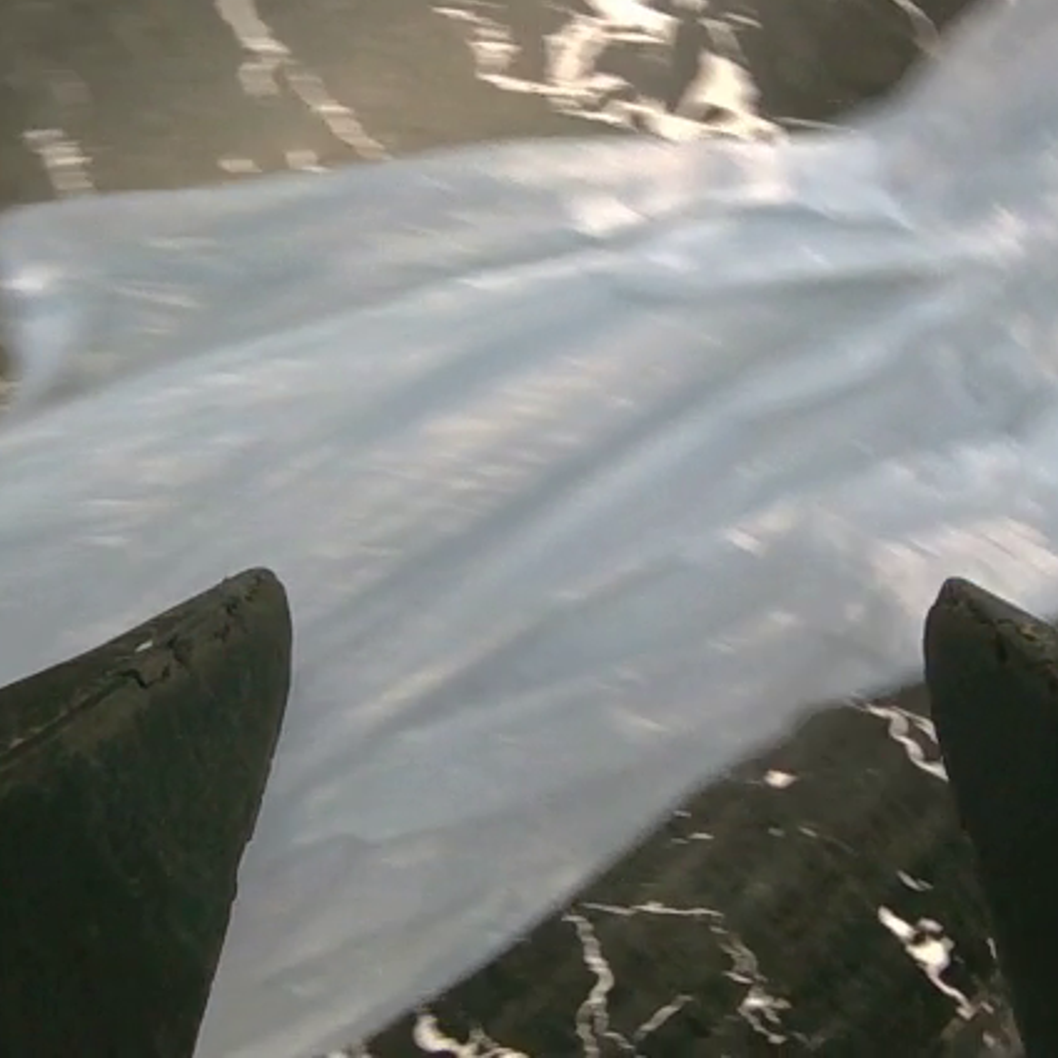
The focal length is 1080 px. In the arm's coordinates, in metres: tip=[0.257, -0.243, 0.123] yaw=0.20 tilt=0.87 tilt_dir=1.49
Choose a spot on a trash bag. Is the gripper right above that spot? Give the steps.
Trash bag: at (615, 402)
Where the gripper would land: (465, 522)
Offset right in the image ≈ 0.036 m
Offset up in the image ≈ 0.027 m
Image right, in the arm's axes = (cos(yaw), sin(yaw)) = (cos(0.20), sin(0.20)) = (0.980, 0.199)
Image up, in the arm's axes = (-sin(yaw), cos(yaw)) = (-0.199, 0.980)
Move = offset right * image right + offset up * image up = 0.036 * (0.980, 0.199) + 0.027 * (-0.199, 0.980) = (0.030, 0.034) m
Target = tip + move = (0.257, -0.243) + (0.030, 0.034) = (0.287, -0.209) m
Distance to move = sqrt(0.030^2 + 0.034^2) = 0.045 m
Lined up (within 0.02 m)? 0.045 >= 0.02, so no
